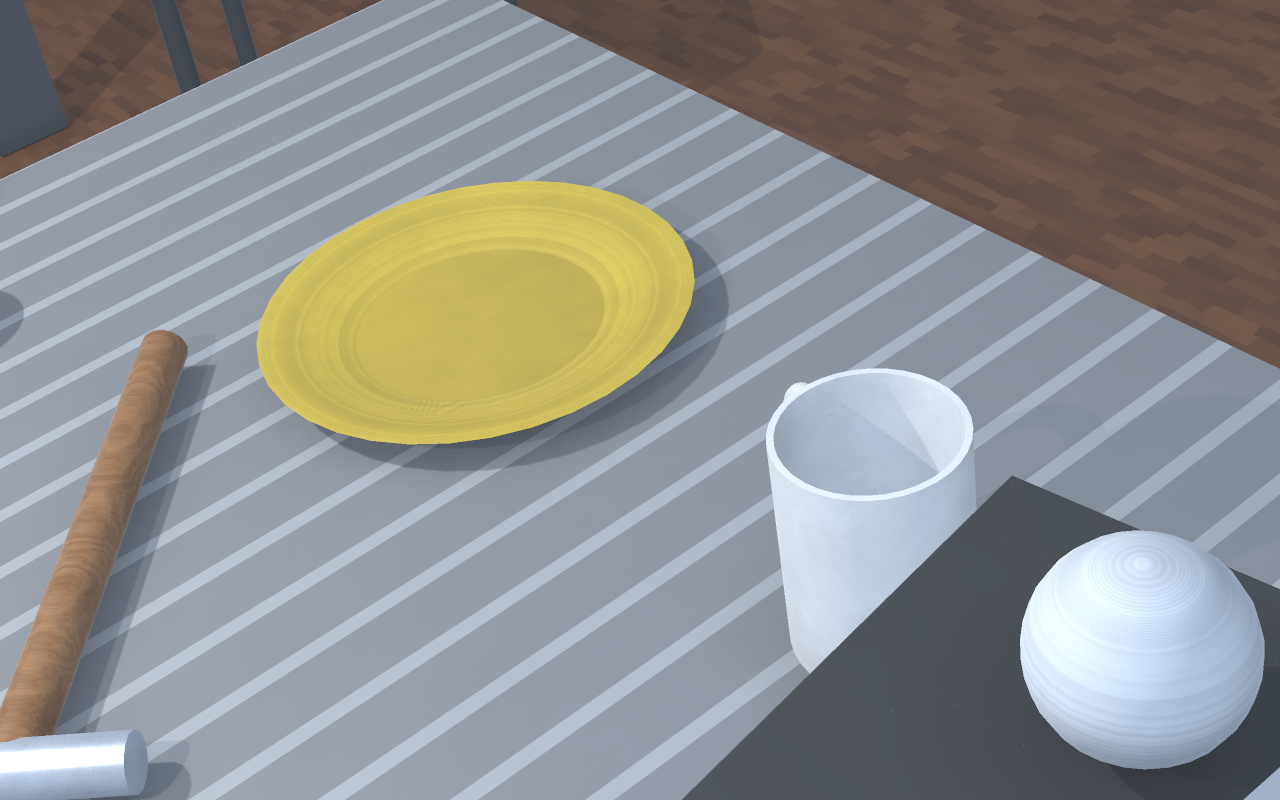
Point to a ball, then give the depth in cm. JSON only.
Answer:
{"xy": [1142, 650], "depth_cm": 43.6}

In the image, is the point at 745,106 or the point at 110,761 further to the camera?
the point at 745,106

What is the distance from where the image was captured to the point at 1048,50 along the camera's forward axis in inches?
103.04

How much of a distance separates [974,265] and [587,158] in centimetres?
25.9

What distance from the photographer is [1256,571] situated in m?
0.81

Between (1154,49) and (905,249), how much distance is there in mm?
1688

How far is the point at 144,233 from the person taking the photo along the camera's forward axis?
115.2 centimetres

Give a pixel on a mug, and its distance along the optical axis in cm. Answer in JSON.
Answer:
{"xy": [863, 457], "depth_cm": 80.7}

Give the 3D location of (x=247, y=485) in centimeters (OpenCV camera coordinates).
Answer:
(-19.3, 4.2, 95.1)

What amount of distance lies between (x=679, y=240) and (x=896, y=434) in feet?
0.90

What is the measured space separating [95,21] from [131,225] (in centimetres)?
208.3

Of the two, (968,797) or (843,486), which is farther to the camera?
(843,486)

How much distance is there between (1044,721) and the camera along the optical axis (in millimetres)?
487

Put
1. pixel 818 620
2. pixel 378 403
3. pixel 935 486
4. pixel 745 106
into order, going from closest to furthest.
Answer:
pixel 935 486, pixel 818 620, pixel 378 403, pixel 745 106

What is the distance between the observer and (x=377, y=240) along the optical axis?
1085 mm

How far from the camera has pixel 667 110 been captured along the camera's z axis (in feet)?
3.88

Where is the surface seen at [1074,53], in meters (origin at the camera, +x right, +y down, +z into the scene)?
(0.586, -0.467, 2.602)

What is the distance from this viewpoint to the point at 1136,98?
2.49m

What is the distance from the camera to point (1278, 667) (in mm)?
490
